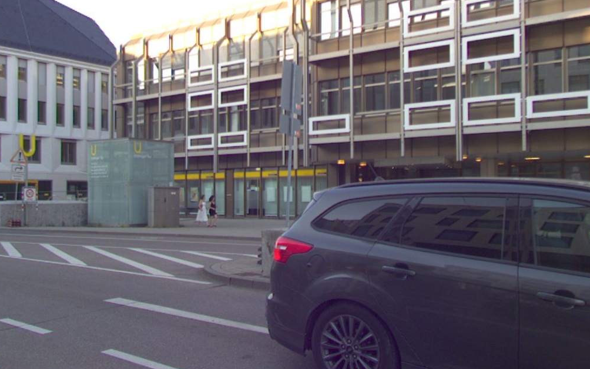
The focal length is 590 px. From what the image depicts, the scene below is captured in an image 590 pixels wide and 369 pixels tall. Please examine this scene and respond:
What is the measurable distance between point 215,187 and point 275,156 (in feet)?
17.4

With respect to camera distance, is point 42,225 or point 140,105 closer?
point 42,225

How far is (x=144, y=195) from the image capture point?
27375 mm

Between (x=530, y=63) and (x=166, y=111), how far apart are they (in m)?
23.6

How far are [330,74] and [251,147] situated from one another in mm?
7833

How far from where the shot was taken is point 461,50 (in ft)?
81.8

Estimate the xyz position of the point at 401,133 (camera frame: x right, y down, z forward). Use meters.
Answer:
(4.82, -2.31, 27.47)

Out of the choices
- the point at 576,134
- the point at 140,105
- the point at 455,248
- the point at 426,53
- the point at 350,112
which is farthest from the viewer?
the point at 140,105

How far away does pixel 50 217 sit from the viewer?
90.0ft

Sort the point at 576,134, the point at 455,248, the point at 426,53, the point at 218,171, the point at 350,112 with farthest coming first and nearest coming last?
the point at 218,171 → the point at 350,112 → the point at 426,53 → the point at 576,134 → the point at 455,248

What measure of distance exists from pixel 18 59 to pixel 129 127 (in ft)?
39.8

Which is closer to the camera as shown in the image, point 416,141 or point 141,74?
point 416,141

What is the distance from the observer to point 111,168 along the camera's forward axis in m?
27.4

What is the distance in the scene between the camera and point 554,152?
24842 mm

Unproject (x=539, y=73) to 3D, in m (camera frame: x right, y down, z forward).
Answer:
(11.65, -5.18, 29.24)

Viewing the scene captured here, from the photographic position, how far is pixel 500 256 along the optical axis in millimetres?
3597

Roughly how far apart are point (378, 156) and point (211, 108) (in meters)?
12.3

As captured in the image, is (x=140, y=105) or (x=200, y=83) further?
(x=140, y=105)

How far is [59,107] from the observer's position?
50.2 m

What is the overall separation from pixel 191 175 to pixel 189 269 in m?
31.1

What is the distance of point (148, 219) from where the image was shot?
89.8ft

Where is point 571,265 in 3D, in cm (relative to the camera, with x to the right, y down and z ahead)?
(151, 43, 336)

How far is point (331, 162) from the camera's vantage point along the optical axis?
29495 mm
